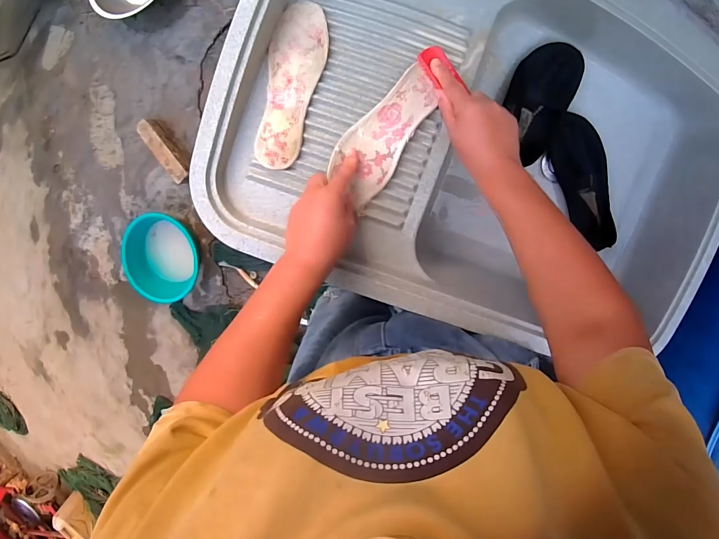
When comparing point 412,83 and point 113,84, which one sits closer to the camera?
point 412,83

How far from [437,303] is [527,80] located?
15.44 inches

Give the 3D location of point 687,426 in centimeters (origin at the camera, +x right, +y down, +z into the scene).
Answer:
(22.8, 11.5, 19.8)

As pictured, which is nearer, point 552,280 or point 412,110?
point 552,280

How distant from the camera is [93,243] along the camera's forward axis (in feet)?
4.682

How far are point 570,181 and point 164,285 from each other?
137.1 cm

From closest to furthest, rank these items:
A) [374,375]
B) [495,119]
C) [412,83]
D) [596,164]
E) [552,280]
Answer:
[374,375], [552,280], [495,119], [412,83], [596,164]

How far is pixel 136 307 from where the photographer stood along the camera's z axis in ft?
4.913

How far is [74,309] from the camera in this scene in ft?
4.992

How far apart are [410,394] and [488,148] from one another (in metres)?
0.295

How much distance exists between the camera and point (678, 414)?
0.205 meters

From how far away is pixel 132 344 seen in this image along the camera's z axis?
155.1 centimetres

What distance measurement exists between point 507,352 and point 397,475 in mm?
337

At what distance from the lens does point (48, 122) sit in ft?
4.110

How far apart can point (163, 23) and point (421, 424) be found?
159.6cm

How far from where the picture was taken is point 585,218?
63.6 cm

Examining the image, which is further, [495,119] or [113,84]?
[113,84]

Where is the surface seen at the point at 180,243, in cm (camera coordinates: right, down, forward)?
(-66.9, -8.9, 140.5)

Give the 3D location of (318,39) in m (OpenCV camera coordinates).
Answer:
(-0.055, -0.301, 0.470)

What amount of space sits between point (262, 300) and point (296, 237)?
3.32 inches

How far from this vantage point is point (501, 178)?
42.5cm

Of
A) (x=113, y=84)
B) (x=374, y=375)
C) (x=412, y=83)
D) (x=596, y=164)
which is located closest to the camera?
(x=374, y=375)

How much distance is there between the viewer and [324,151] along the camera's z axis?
0.516m
